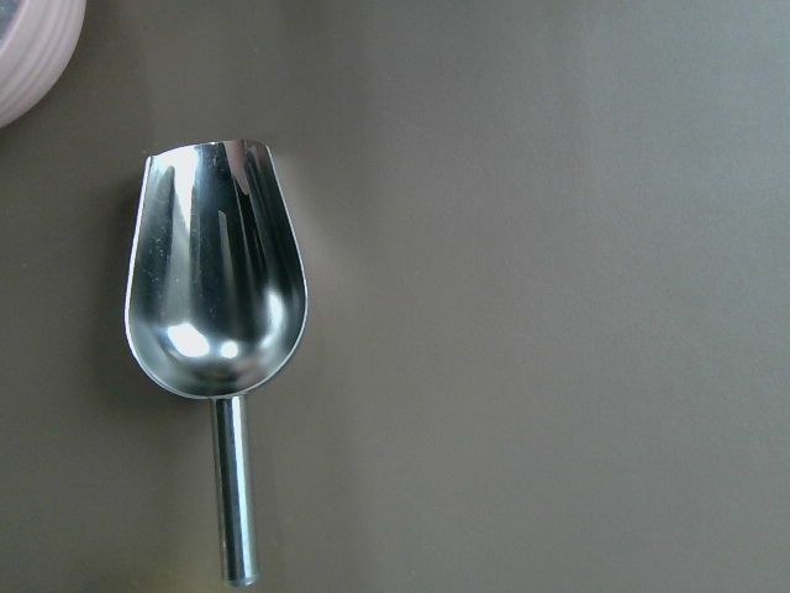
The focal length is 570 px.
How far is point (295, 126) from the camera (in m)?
0.330
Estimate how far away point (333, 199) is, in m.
0.331
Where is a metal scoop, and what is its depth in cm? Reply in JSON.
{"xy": [215, 289], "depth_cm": 31.4}
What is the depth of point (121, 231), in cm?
33.5
